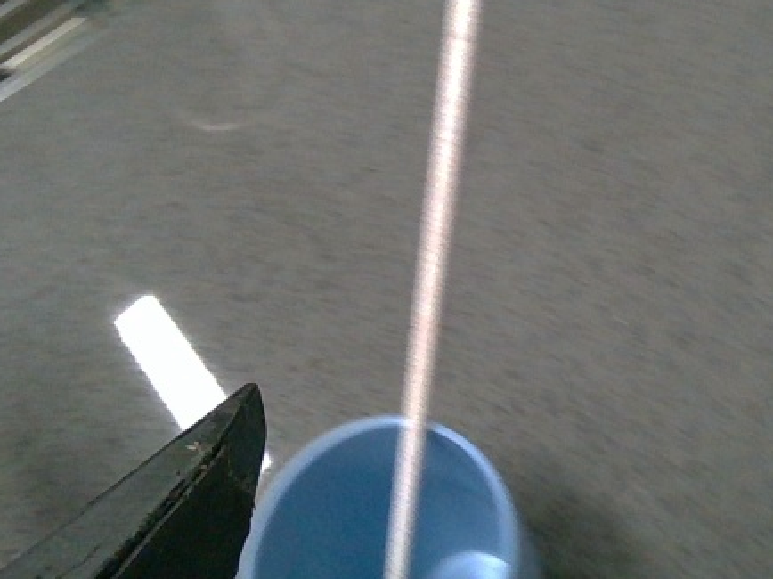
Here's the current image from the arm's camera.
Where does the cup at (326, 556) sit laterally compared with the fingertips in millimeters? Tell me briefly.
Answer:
Something like 59mm left.
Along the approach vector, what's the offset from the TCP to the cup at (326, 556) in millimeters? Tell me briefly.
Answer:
Roughly 71mm ahead of the tips.
